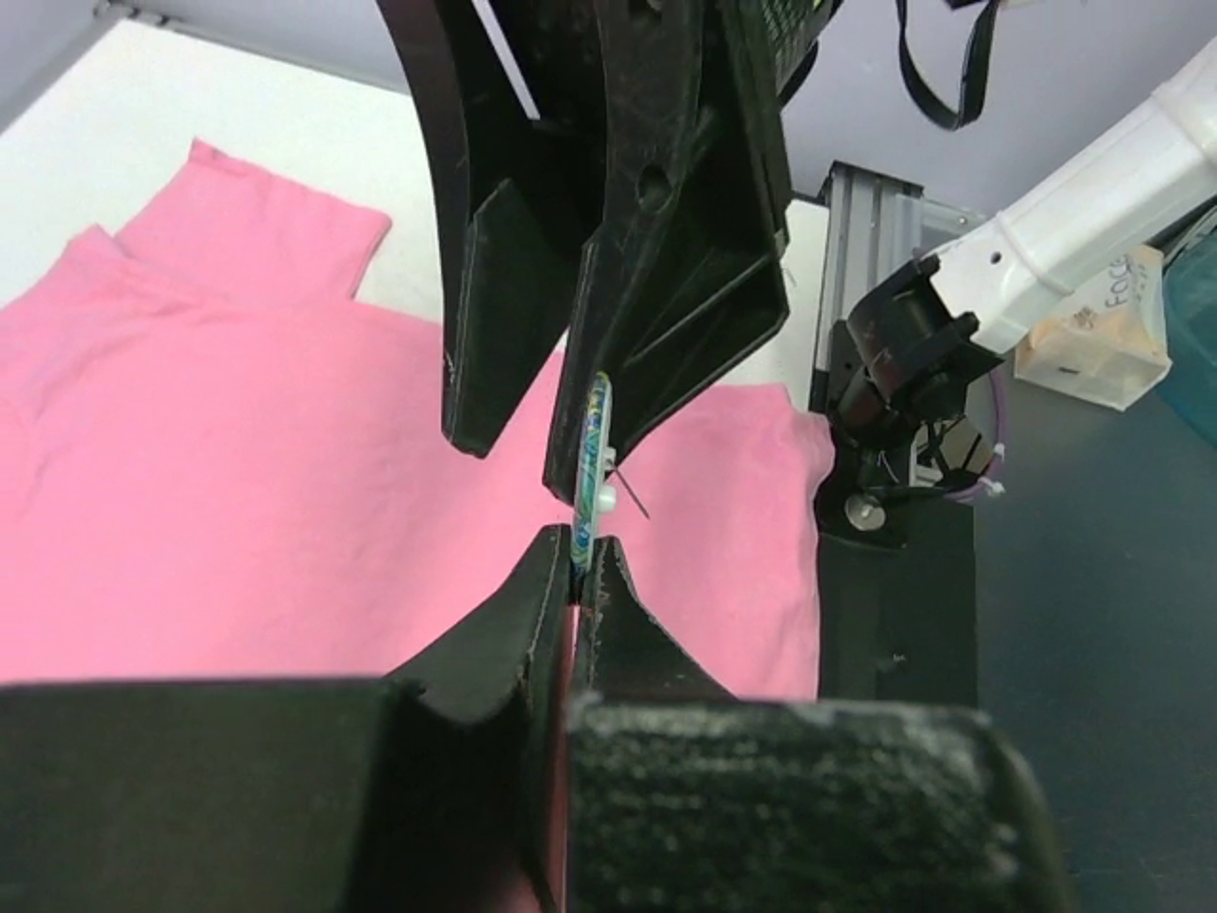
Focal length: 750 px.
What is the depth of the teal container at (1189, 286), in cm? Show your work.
Physical span ≈ 14.3 cm
Edge pixels: (1187, 252), (1187, 421)
Span in the image = 421 - 252 = 169 px
Depth = focal length × physical span / span in the image = 750 × 14.3 / 169 = 63.5 cm
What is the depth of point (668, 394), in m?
0.199
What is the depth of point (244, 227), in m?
0.594
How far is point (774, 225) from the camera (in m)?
0.187
